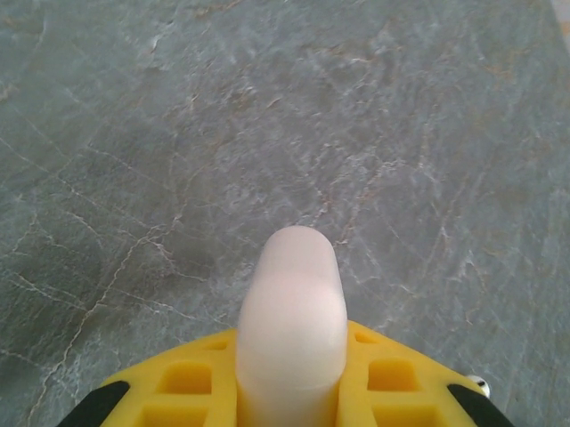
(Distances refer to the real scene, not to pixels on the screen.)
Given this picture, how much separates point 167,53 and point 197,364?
12.5cm

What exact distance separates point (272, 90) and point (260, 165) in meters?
0.04

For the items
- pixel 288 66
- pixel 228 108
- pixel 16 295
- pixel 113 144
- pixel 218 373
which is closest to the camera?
pixel 218 373

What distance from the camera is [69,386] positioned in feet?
0.36

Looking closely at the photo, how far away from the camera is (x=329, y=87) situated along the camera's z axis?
190mm

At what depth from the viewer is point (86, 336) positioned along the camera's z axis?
0.11m

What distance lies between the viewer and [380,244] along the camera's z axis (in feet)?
0.63

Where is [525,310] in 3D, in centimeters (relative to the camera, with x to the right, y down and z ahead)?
(18.8, 7.4, 26.7)

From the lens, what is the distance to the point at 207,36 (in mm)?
154

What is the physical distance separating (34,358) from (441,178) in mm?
232

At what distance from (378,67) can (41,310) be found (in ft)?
0.69

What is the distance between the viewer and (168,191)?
0.442ft

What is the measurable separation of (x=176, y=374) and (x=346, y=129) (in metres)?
0.16

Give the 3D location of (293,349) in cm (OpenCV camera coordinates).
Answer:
(0.2, 2.3, 6.0)

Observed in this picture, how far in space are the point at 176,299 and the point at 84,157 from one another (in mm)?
60

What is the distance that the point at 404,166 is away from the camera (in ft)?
0.70

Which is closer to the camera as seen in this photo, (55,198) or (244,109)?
(55,198)

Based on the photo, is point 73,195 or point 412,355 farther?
point 73,195

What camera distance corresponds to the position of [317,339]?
0.06 metres

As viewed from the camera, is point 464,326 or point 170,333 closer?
point 170,333

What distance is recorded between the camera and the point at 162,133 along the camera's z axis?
0.14 meters

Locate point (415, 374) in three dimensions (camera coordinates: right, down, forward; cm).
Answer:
(2.5, 2.9, 6.4)

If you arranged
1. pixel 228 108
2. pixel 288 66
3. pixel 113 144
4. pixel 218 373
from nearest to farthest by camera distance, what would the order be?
pixel 218 373, pixel 113 144, pixel 228 108, pixel 288 66
